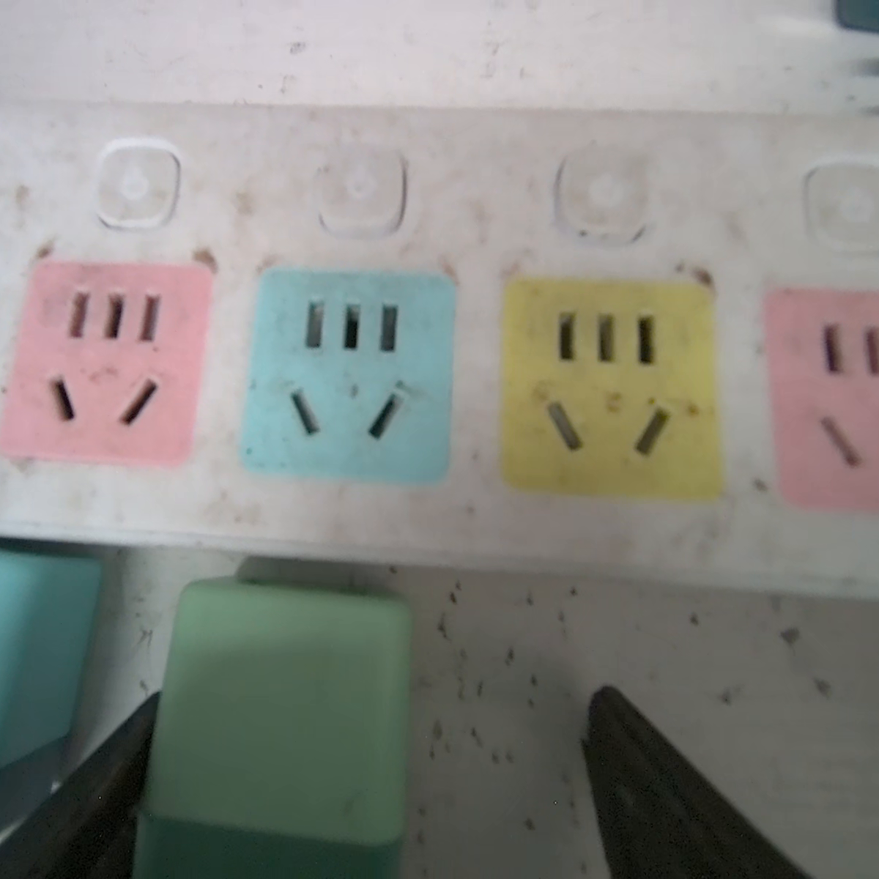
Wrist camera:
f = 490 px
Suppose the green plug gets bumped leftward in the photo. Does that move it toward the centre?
no

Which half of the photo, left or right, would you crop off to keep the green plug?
right

